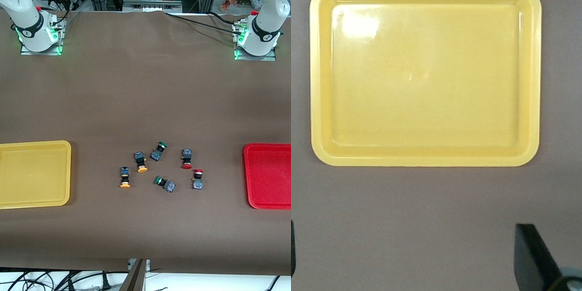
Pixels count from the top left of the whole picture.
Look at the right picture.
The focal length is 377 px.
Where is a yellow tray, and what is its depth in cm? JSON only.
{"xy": [426, 75], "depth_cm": 57.1}
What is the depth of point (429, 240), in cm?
58.3
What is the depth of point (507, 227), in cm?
58.2
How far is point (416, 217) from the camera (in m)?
0.58
